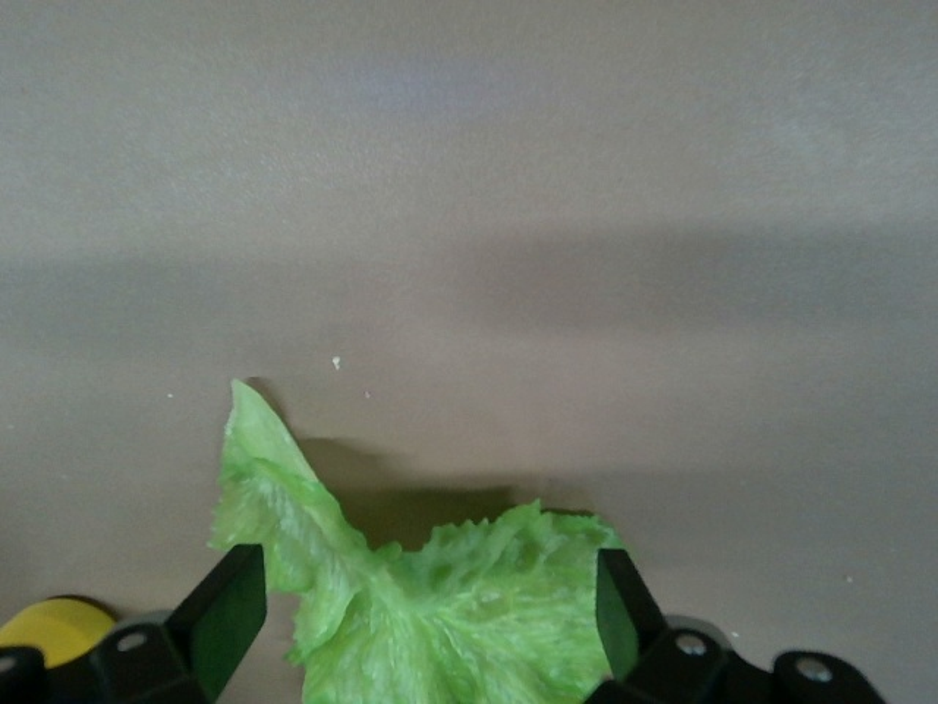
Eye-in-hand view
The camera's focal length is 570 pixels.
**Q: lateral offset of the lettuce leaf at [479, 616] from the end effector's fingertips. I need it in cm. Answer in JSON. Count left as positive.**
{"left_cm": -1.4}

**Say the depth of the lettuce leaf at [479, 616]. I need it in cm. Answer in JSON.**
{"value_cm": 19.5}

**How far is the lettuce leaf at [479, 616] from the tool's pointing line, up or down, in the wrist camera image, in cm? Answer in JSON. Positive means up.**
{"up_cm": -3.4}

